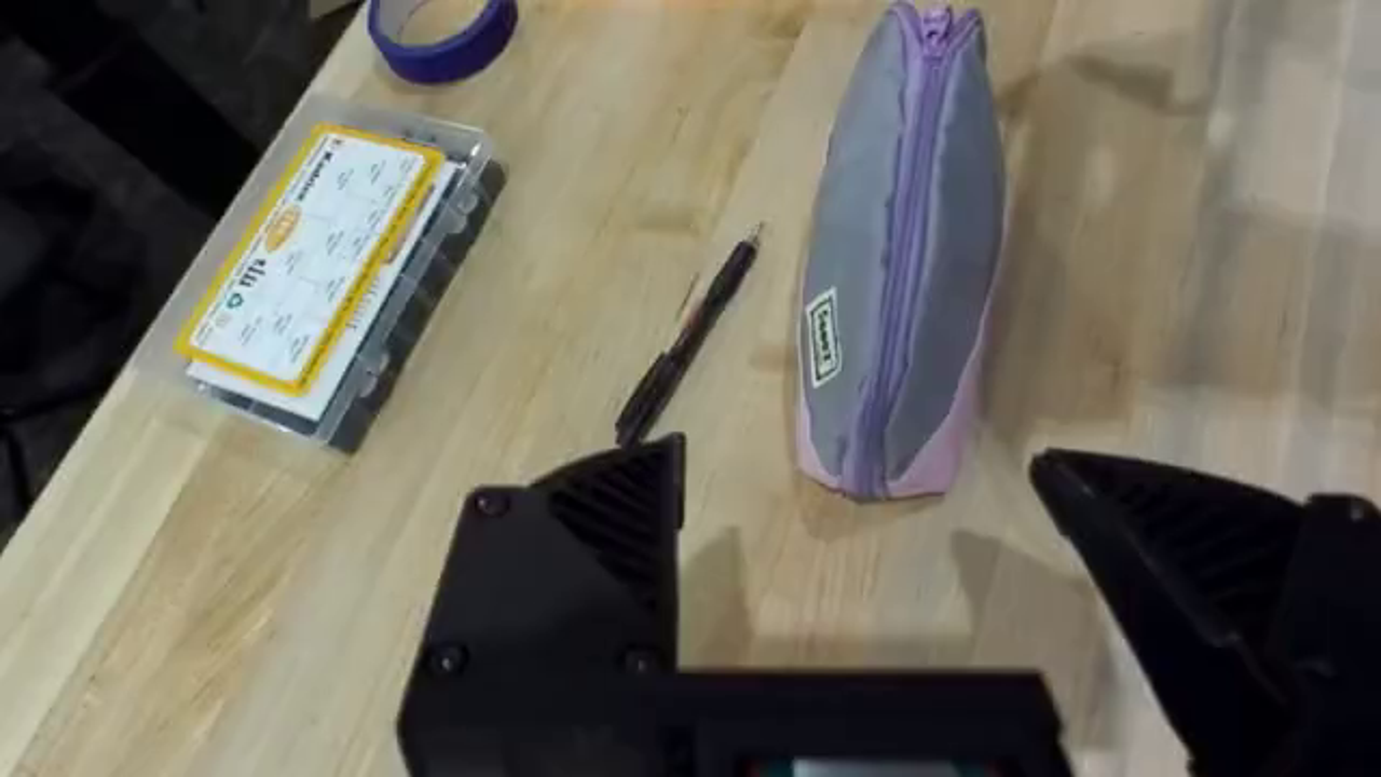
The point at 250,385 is 36 millimetres above the table.
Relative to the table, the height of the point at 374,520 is 0 millimetres.
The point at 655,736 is 287 millimetres above the table.
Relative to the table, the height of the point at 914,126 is 96 millimetres.
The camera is 365 millimetres above the table.
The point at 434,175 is 36 millimetres above the table.
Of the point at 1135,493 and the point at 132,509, the point at 132,509 is lower.
